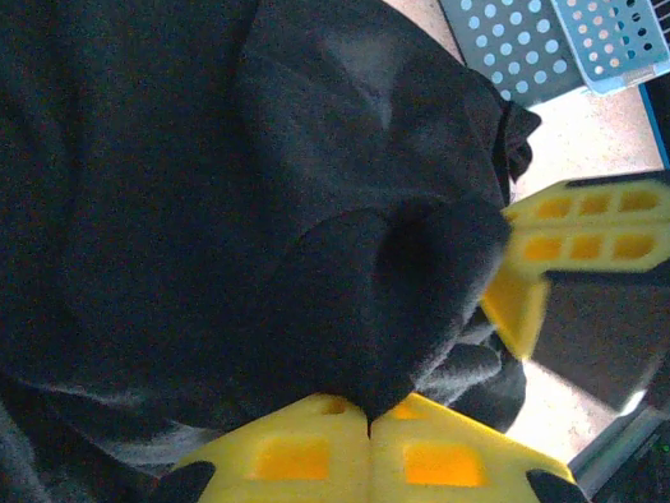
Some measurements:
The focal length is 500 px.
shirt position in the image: x=146, y=156
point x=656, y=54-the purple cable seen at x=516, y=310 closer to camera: Not in view
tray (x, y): x=516, y=3
